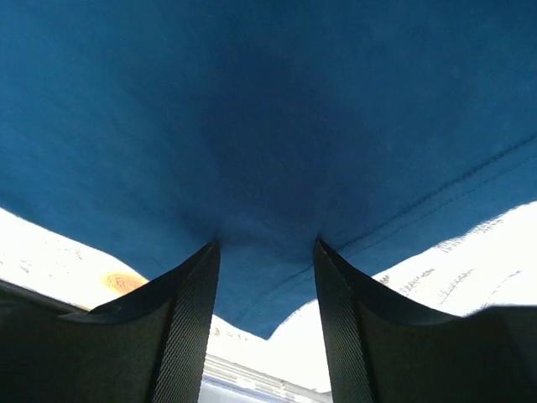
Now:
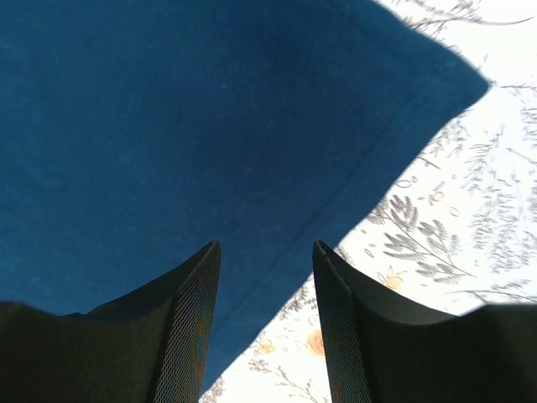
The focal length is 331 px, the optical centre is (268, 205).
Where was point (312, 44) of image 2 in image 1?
out of view
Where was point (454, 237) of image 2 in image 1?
out of view
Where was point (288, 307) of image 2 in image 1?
out of view
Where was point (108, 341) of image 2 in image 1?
on the gripper
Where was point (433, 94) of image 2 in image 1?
out of view
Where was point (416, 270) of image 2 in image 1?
out of view
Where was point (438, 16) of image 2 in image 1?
out of view
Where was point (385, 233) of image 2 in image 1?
out of view
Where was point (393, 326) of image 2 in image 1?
on the gripper
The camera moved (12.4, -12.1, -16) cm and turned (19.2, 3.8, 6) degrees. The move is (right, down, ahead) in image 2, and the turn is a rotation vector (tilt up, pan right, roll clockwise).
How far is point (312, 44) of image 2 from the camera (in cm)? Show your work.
Match in image 1: out of view, so can't triangulate
Depth: about 15.1 cm
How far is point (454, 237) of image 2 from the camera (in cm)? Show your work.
Match in image 1: out of view, so can't triangulate
Depth: about 20.8 cm
